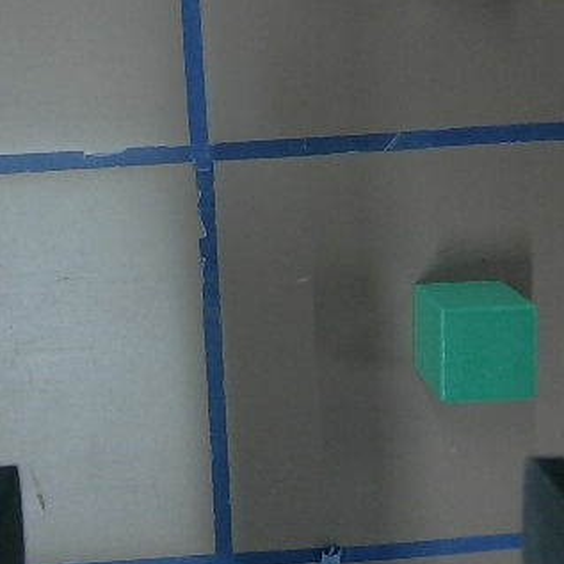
What's the camera's distance to the green block? No need to be exact. Don't use digits. Forty-one centimetres.
I'm curious how wide the green block is. No need to be exact. Don't use digits. Six centimetres.
